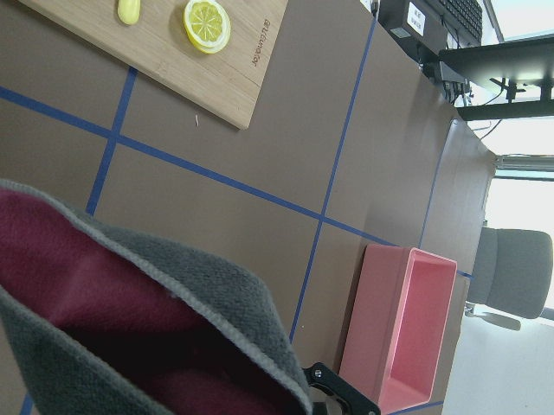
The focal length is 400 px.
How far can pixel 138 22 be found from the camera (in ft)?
1.438

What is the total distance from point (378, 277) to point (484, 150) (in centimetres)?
69.5

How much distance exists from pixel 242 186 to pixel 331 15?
33.7 cm

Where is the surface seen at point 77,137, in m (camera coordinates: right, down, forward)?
(-0.211, -0.077, 0.424)

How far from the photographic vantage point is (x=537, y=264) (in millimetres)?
1927

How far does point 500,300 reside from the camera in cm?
201.9

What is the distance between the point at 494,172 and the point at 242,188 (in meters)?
1.057

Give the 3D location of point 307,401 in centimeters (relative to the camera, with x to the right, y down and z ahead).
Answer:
(1.0, 6.5, 13.5)

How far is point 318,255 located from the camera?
2.386 feet

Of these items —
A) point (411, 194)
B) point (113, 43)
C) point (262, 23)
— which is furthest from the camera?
point (411, 194)

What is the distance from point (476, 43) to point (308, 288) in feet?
3.507

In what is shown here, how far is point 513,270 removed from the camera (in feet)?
6.530

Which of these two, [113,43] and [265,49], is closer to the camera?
[113,43]

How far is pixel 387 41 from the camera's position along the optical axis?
0.801 metres

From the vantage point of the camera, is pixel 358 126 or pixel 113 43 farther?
pixel 358 126

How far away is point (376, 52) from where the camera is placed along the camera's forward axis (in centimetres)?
78.0

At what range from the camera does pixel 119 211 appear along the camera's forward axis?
1.522ft

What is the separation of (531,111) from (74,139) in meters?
1.063

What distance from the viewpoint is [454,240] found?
1.145 m

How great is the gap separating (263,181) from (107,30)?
11.40 inches

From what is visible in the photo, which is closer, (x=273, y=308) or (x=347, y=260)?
(x=273, y=308)

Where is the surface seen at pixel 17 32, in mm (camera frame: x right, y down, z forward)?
(-244, -167, 376)

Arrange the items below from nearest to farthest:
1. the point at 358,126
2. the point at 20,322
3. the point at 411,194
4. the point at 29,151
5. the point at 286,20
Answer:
the point at 20,322 → the point at 29,151 → the point at 286,20 → the point at 358,126 → the point at 411,194
